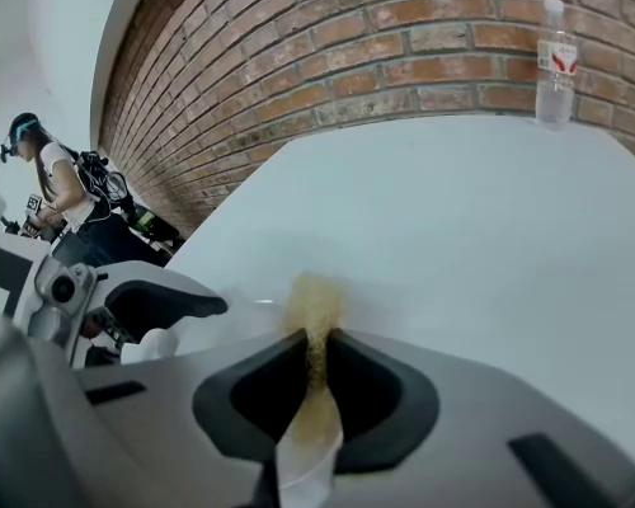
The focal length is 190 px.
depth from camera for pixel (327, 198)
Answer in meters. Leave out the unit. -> 0.235
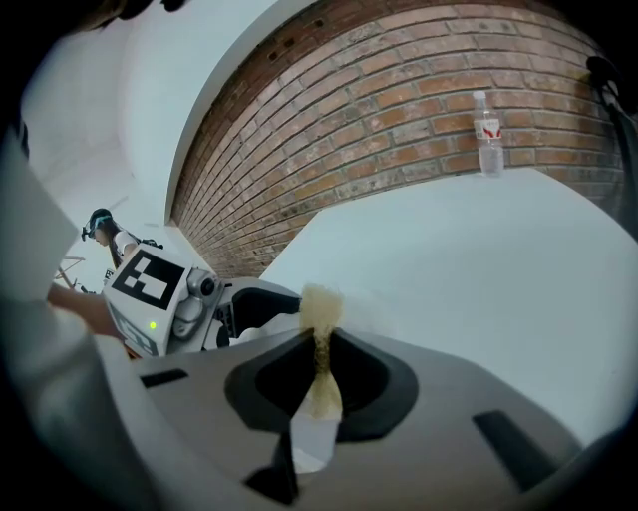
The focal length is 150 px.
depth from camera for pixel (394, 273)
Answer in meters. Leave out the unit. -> 0.195
